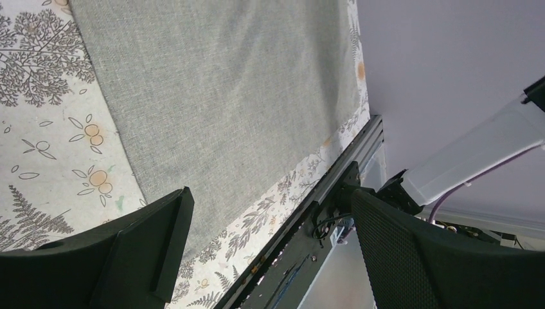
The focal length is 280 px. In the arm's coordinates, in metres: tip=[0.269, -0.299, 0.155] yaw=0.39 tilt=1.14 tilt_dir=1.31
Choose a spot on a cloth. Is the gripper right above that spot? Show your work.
Cloth: pixel (225, 74)
Where the gripper would land: (138, 172)
Gap right in the picture: about 0.099 m
Gap up in the picture: about 0.101 m
Picture right, in the arm's axes = (cos(yaw), sin(yaw)) = (cos(0.39), sin(0.39)) = (0.925, 0.380)
Picture up, in the arm's axes = (-sin(yaw), cos(yaw)) = (-0.380, 0.925)
Move = gap right * picture right + gap up * picture up = 0.099 * (0.925, 0.380) + 0.101 * (-0.380, 0.925) = (0.053, 0.131) m
Target = tip + move = (0.269, -0.299) + (0.053, 0.131) = (0.322, -0.168) m
Distance to move = sqrt(0.053^2 + 0.131^2) = 0.141 m
Lined up (within 0.02 m)? 0.141 >= 0.02, so no
